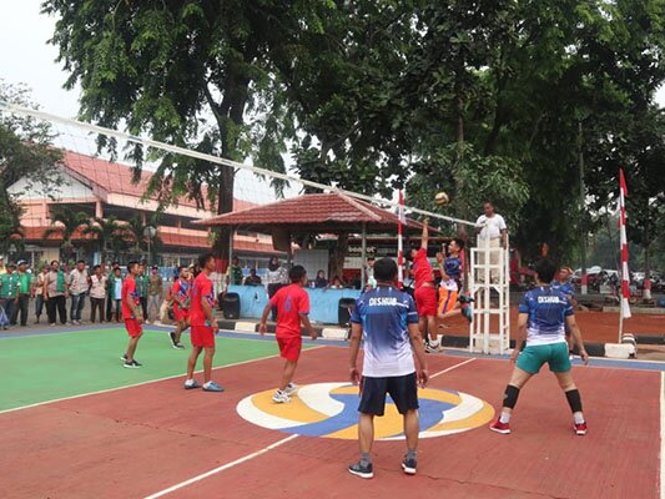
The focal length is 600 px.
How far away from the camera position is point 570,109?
26416 millimetres

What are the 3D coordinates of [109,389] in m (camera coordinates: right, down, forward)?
(-3.21, 2.02, 8.75)

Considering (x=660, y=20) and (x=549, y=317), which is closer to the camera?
(x=549, y=317)

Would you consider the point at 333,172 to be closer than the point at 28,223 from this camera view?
Yes

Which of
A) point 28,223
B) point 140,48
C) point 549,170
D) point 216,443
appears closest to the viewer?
point 216,443

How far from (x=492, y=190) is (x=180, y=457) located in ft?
54.9

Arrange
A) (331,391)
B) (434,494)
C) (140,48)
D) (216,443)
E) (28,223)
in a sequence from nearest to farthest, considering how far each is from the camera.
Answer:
1. (434,494)
2. (216,443)
3. (331,391)
4. (140,48)
5. (28,223)

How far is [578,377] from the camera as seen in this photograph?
984cm

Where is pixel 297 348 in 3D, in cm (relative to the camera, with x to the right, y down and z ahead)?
(-45, 130, 784)

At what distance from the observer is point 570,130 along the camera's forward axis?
2637cm

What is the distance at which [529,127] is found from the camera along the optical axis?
90.0 ft

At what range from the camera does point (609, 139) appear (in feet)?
84.2

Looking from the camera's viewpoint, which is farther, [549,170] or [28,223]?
[28,223]

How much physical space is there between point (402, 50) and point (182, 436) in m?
22.5

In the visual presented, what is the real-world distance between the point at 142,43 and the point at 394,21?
37.1 feet

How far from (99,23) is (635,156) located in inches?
880

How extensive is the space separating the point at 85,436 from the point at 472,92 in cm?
1806

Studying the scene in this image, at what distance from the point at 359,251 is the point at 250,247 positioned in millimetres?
33883

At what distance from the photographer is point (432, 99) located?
69.1 ft

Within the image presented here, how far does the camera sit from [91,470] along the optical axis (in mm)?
5305

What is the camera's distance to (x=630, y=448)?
5869 mm

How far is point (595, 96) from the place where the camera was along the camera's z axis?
2582cm

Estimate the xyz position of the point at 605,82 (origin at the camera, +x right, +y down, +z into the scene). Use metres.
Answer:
(11.92, -7.27, 25.66)
